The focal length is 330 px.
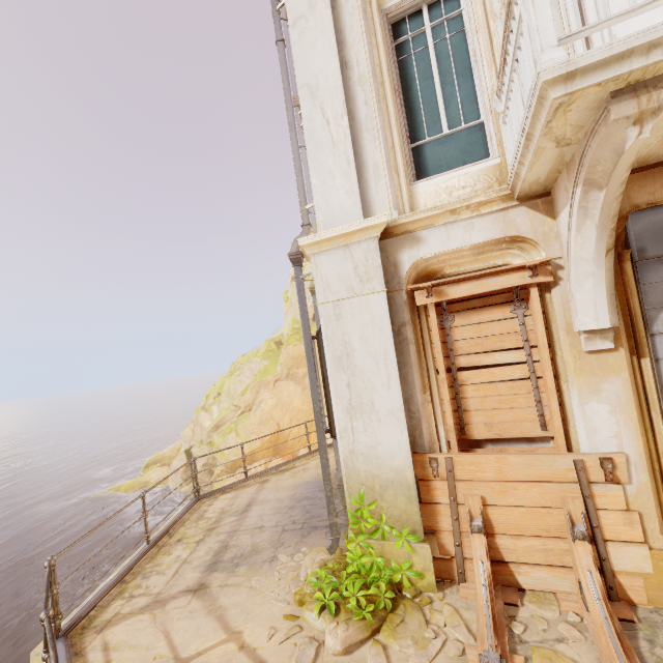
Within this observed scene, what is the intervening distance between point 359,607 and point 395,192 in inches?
204

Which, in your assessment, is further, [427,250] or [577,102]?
[427,250]

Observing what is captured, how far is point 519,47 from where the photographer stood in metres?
2.88

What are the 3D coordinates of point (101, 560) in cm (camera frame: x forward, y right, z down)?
(2289, -1592, 1584)

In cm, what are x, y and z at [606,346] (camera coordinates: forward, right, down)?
(360, 298, 16)

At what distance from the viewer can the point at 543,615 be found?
3553 millimetres

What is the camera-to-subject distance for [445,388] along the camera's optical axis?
14.1 feet

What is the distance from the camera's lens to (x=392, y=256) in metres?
4.54

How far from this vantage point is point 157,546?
241 inches

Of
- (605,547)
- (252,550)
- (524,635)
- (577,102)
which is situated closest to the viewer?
(577,102)

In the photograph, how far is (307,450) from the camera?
99.1 ft

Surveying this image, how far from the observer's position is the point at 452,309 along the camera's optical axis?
4438mm

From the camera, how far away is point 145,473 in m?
36.5

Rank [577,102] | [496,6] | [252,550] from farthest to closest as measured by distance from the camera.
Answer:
[252,550] → [496,6] → [577,102]

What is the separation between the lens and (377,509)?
4.38 metres

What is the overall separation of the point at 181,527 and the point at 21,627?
20607 millimetres

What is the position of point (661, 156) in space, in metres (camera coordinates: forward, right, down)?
(3.34, 3.32, -1.76)

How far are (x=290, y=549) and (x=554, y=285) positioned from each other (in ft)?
18.0

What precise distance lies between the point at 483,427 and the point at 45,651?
5.13m

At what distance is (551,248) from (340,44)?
163 inches

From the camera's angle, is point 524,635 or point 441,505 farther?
point 441,505

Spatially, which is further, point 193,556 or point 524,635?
point 193,556

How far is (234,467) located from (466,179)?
100.0ft
